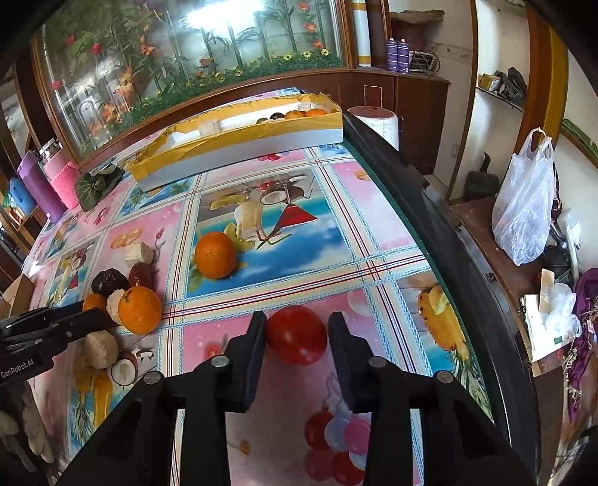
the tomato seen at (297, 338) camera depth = 10.1 cm
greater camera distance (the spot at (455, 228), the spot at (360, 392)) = the spot at (455, 228)
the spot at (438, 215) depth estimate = 15.6 cm
